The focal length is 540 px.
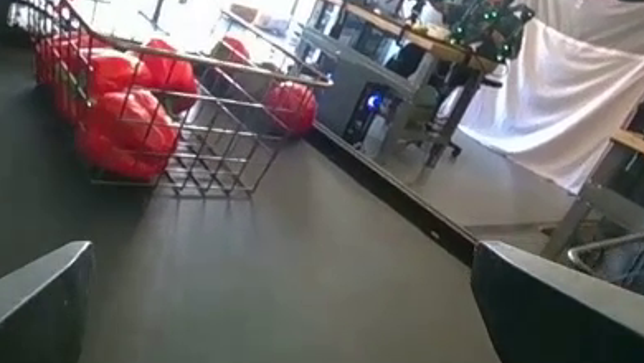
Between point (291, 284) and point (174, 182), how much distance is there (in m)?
0.148

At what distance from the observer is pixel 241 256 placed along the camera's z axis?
1.338 feet

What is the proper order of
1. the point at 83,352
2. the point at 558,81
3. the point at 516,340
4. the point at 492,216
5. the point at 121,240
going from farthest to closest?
the point at 558,81, the point at 492,216, the point at 121,240, the point at 83,352, the point at 516,340

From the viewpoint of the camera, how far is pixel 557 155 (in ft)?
14.457

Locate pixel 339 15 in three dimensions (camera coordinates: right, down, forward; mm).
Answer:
(105, -1139, 3736)

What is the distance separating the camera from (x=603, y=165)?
308.7 cm

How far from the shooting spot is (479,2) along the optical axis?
371.6 cm

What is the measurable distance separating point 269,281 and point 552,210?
4125 millimetres

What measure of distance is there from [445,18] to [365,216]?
11.049 feet

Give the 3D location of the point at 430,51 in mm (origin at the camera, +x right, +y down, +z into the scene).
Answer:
(674, -829, 3557)

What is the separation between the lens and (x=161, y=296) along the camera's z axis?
0.327m

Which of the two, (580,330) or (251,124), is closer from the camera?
(580,330)

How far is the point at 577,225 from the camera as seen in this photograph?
320.3cm

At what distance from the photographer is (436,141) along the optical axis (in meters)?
3.976

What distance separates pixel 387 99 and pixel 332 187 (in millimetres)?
3291

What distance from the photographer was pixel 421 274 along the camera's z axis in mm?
508

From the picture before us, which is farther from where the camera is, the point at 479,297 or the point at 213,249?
the point at 213,249

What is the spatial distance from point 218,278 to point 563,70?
4526 mm

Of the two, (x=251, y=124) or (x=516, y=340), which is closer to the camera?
(x=516, y=340)

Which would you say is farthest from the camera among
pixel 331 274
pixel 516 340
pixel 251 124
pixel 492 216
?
pixel 492 216

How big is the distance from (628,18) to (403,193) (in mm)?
4253

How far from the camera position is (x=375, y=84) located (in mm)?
3683

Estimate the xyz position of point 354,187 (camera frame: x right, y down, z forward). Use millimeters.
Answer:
(35, 7, 642)
